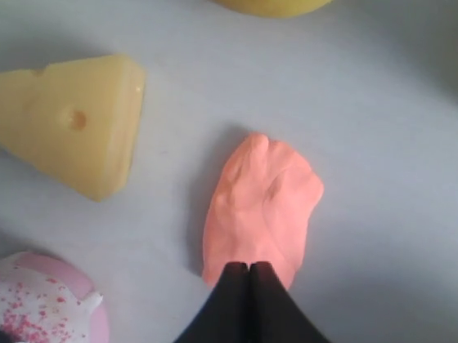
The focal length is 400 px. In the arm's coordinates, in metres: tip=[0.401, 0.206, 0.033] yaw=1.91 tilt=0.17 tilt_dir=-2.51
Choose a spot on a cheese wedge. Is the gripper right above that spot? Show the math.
Cheese wedge: pixel (70, 119)
Where the gripper would land: (253, 237)
Gap right in the image ≈ -0.068 m
Gap up in the image ≈ 0.048 m
Image right, in the arm's axes = (cos(yaw), sin(yaw)) = (cos(1.91), sin(1.91)) = (-0.333, 0.943)
Image up, in the arm's axes = (-sin(yaw), cos(yaw)) = (-0.943, -0.333)
Move = gap right * image right + gap up * image up = -0.068 * (-0.333, 0.943) + 0.048 * (-0.943, -0.333) = (-0.023, -0.080) m
Target = tip + move = (0.401, 0.206) + (-0.023, -0.080) = (0.378, 0.126) m
Distance to move = sqrt((-0.023)^2 + (-0.080)^2) = 0.083 m
Lined up (within 0.02 m)? 0.083 >= 0.02, so no
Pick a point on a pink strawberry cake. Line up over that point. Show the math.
Pink strawberry cake: pixel (33, 318)
Where the gripper would land: (253, 237)
Gap right in the image ≈ -0.079 m
Gap up in the image ≈ -0.025 m
Image right, in the arm's axes = (cos(yaw), sin(yaw)) = (cos(1.91), sin(1.91)) = (-0.333, 0.943)
Image up, in the arm's axes = (-sin(yaw), cos(yaw)) = (-0.943, -0.333)
Move = gap right * image right + gap up * image up = -0.079 * (-0.333, 0.943) + (-0.025) * (-0.943, -0.333) = (0.050, -0.066) m
Target = tip + move = (0.401, 0.206) + (0.050, -0.066) = (0.451, 0.140) m
Distance to move = sqrt(0.050^2 + (-0.066)^2) = 0.083 m
Lined up to begin with (within 0.02 m)? 0.083 >= 0.02, so no
